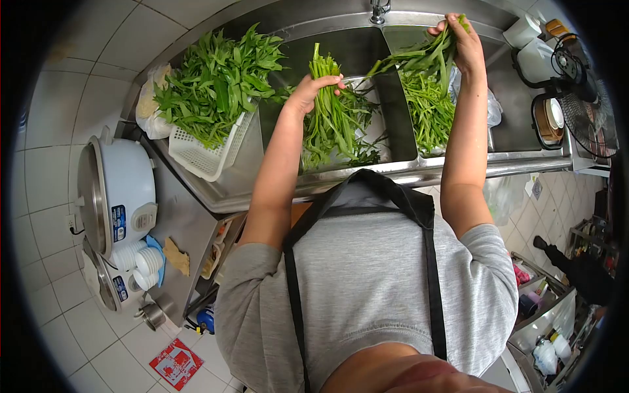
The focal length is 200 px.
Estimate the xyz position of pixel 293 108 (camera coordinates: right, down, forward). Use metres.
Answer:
(-0.048, -0.180, 0.359)

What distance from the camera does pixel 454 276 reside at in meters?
0.172

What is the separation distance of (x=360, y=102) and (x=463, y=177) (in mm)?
668

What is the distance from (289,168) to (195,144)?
0.443 metres

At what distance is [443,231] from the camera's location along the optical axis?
0.214 meters

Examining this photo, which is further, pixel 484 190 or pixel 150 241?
pixel 484 190

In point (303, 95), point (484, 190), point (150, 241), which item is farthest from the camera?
point (484, 190)

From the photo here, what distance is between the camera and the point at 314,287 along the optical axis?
0.193 metres

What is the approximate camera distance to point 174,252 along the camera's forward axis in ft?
1.914

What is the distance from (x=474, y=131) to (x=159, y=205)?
0.982 metres

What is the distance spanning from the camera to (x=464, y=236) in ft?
0.748

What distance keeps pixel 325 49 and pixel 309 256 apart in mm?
939

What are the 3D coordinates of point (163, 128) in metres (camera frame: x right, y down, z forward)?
(-0.516, -0.243, 0.492)

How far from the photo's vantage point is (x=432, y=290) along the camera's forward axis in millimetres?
167

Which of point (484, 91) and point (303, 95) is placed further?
point (303, 95)

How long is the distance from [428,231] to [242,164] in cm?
52.4

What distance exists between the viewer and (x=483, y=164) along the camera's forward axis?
26.3 cm

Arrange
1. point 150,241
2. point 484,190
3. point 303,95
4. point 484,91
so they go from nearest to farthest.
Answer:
point 484,91, point 303,95, point 150,241, point 484,190

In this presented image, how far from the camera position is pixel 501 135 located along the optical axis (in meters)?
0.586

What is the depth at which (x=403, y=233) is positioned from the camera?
0.733ft

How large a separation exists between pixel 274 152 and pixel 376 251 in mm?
254

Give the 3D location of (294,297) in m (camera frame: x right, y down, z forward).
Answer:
(-0.023, 0.096, 0.184)
